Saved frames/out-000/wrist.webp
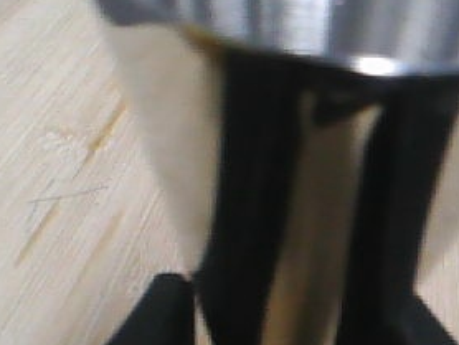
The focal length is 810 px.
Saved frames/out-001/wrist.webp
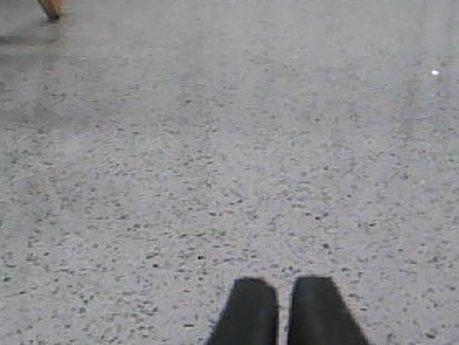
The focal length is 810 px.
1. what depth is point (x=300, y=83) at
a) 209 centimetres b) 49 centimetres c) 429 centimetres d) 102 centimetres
b)
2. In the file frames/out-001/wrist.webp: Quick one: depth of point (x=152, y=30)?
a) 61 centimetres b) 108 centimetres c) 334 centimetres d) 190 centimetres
a)
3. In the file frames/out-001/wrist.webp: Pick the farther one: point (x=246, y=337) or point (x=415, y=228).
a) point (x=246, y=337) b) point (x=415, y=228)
b)
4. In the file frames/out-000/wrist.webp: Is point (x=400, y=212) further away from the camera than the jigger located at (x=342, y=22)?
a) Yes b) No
b)
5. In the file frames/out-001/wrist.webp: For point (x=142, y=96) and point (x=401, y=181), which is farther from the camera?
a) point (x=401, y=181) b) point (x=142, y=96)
b)
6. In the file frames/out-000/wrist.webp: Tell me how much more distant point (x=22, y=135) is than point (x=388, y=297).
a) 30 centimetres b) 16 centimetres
b)
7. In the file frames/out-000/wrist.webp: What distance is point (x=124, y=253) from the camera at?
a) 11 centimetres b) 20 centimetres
b)
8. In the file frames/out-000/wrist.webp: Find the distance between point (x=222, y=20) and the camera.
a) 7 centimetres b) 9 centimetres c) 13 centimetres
b)
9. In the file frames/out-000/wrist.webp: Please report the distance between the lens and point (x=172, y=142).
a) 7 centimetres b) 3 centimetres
a)
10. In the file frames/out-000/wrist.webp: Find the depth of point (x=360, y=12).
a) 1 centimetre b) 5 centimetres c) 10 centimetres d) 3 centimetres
c)
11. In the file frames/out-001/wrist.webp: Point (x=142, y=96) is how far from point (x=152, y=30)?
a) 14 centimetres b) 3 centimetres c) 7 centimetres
a)
